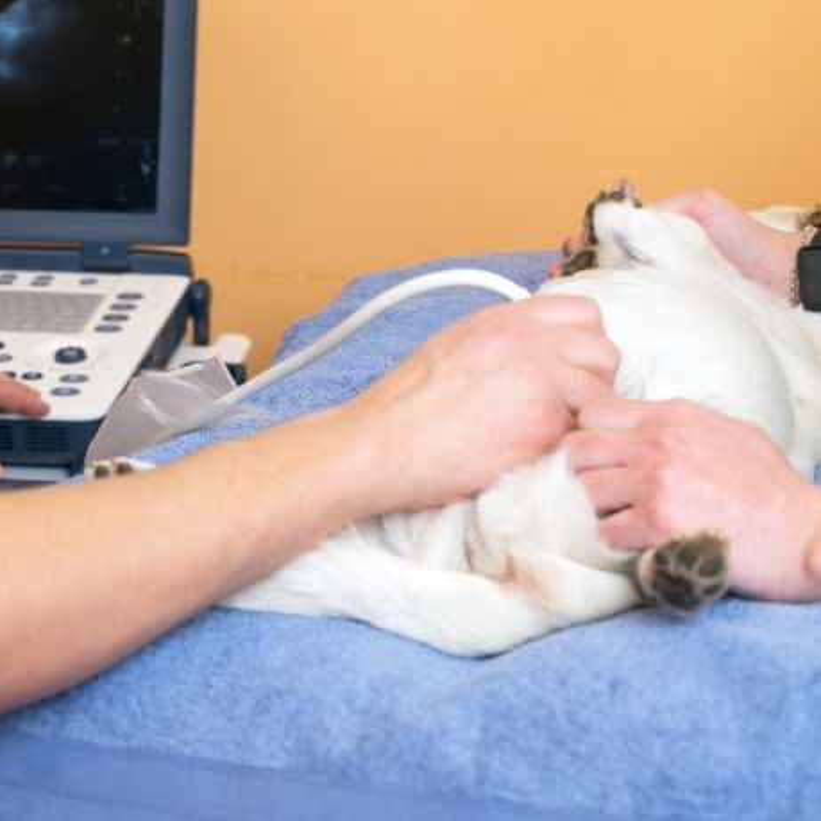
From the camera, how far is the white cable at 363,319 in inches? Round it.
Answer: Somewhere near 42 in.
